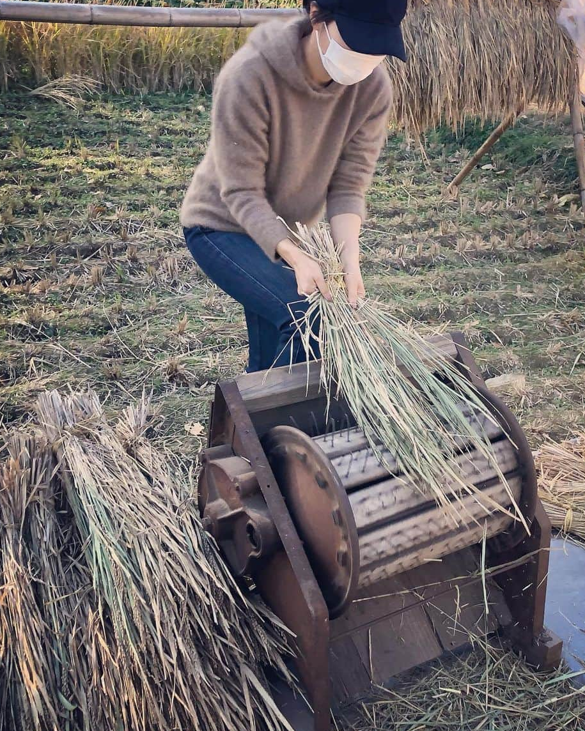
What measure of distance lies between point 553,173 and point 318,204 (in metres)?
4.82

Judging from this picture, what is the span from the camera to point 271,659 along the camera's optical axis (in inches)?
83.9

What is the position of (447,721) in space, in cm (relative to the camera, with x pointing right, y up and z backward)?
(42, -97, -216)

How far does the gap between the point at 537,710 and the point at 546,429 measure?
1.80 metres

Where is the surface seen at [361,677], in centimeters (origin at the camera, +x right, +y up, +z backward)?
(19, -86, -217)

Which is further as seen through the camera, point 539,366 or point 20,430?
point 539,366

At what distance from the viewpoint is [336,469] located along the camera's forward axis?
1.96 metres

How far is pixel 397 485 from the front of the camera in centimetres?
202

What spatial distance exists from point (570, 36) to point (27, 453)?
462cm

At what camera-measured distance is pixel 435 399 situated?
222cm

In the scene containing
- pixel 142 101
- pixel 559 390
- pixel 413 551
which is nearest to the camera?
pixel 413 551

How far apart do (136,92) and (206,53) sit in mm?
734

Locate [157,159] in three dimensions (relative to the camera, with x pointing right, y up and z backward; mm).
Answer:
(-1062, 1625, -6261)

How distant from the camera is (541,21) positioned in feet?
17.1

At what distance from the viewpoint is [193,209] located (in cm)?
264

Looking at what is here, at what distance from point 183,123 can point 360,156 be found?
4.45 metres

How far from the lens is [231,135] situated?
2387mm

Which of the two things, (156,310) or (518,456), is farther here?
(156,310)

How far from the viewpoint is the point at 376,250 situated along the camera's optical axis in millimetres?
5621

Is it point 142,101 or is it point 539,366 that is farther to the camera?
point 142,101

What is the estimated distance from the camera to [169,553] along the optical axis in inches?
85.3

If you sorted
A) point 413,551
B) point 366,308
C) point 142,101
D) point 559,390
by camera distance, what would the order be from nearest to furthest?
point 413,551 → point 366,308 → point 559,390 → point 142,101

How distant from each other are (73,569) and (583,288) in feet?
13.9
